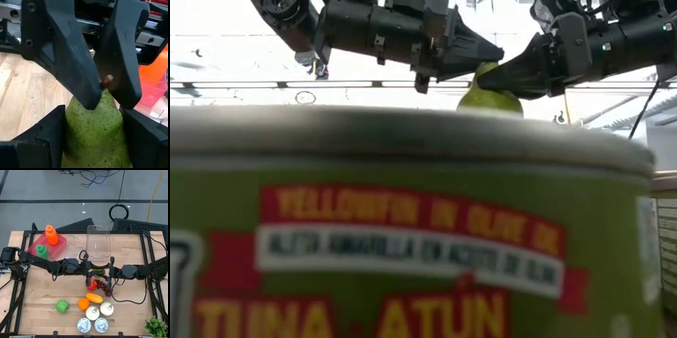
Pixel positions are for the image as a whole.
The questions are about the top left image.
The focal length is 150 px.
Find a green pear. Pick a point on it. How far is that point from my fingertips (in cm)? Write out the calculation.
Where the fingertips would meet: pixel (92, 109), depth ≈ 10.9 cm
Green pear: pixel (97, 126), depth ≈ 7.8 cm
Forward = object depth - fingertip depth = 7.8 - 10.9 = -3.1 cm
Right of the fingertips ≈ 0.0 cm
Down from the fingertips ≈ 0.3 cm
Total distance = √(forward² + right² + down²) = √((-3.1)² + 0.0² + 0.3²) = 3.1 cm
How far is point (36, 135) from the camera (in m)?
0.061
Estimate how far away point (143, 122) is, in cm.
7.5
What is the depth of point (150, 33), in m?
0.142
